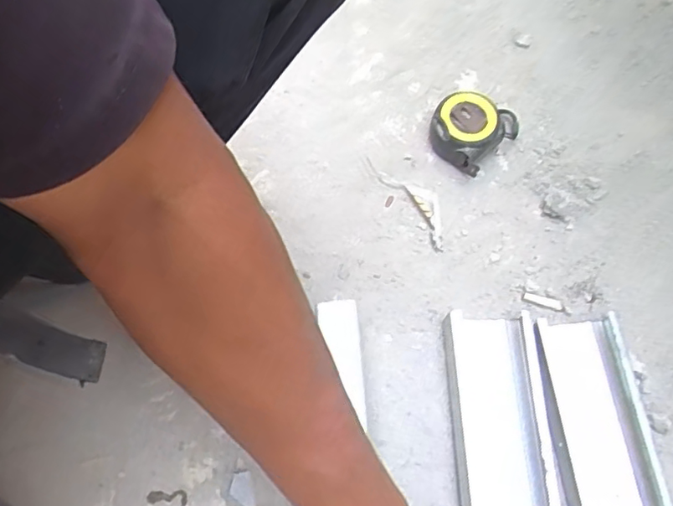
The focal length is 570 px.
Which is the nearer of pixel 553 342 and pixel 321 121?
pixel 553 342

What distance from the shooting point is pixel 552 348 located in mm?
538

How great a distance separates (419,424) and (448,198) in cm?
23.4

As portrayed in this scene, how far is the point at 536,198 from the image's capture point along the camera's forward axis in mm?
608

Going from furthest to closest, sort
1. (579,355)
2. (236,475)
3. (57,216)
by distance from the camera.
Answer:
(579,355) > (236,475) > (57,216)

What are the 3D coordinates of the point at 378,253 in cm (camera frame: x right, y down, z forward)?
(4.3, 0.0, 58.0)

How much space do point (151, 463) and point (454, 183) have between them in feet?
1.318

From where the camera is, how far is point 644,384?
53.4 centimetres

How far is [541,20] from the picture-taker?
698 mm

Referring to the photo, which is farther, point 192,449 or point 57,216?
point 192,449

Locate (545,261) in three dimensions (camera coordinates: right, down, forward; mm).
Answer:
(212, 9, 582)

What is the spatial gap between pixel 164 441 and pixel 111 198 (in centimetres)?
34.7

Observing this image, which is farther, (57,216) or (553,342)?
(553,342)

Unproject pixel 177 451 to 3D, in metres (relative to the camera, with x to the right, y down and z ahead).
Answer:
(-0.138, 0.172, 0.497)

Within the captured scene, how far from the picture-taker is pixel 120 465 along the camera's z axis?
19.33 inches

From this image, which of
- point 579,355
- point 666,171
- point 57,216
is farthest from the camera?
point 666,171

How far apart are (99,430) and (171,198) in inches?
14.16

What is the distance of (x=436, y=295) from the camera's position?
566mm

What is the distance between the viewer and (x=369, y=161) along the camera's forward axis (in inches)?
24.36

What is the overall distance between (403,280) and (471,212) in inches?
4.20

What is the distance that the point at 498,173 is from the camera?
618mm

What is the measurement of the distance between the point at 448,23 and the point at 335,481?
569mm

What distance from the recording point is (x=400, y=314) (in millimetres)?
560
